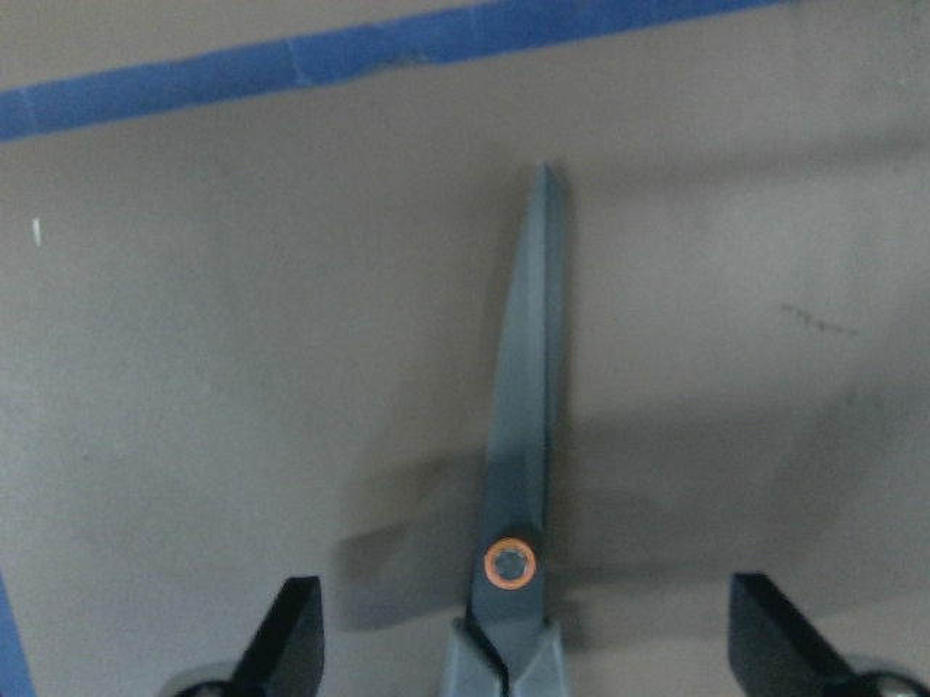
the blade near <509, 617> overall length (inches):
4
